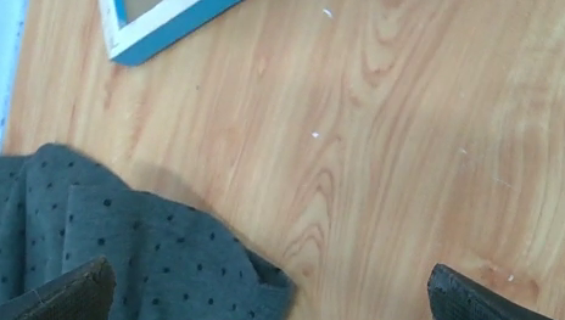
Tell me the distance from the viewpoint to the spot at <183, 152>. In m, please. 0.338m
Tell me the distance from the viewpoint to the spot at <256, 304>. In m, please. 0.269m
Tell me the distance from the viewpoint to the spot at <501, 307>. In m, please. 0.109m
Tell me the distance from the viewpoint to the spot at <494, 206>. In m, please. 0.231m
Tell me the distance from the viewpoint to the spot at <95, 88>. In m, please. 0.393m
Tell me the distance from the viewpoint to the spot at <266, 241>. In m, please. 0.297m
